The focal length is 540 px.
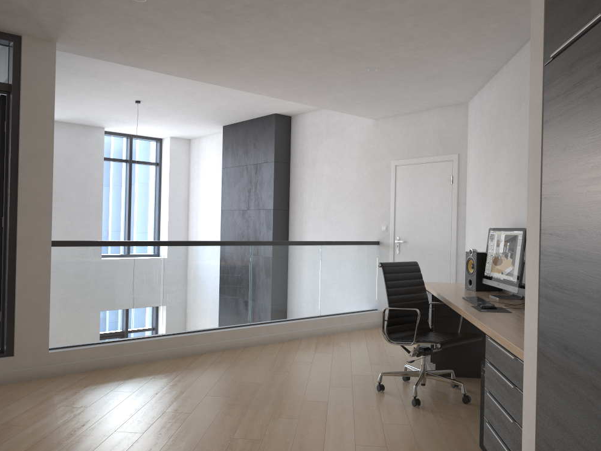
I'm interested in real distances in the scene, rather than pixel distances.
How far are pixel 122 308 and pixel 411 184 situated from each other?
12.1 feet

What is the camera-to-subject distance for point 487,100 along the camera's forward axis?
521 cm

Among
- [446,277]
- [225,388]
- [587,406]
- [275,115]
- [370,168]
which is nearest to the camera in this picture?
[587,406]

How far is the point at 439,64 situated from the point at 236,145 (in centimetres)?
491

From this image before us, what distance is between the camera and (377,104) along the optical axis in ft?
20.4

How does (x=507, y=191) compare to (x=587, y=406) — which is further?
(x=507, y=191)

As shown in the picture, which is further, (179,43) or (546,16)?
(179,43)

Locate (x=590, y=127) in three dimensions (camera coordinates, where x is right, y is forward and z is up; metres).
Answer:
(0.91, 1.69, 0.31)

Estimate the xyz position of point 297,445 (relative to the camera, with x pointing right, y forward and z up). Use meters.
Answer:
(-0.02, 3.08, -1.26)

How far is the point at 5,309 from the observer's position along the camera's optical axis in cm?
417

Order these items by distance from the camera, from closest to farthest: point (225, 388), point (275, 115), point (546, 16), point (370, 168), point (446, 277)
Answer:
1. point (546, 16)
2. point (225, 388)
3. point (446, 277)
4. point (370, 168)
5. point (275, 115)

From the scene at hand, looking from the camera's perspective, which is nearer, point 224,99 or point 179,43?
point 179,43

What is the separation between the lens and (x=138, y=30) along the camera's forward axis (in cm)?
401

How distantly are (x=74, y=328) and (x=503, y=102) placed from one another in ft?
13.7

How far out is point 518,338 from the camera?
255 cm

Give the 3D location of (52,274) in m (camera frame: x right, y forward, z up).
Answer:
(-2.05, 4.41, -0.41)

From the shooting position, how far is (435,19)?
368 centimetres

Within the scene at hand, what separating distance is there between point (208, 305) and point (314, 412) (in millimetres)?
2067

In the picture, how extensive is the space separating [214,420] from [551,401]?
218cm

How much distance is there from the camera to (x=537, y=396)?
2.09 meters

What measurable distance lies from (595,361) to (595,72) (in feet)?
2.90

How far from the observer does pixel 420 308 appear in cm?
432

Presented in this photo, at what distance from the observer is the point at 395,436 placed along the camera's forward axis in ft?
10.7
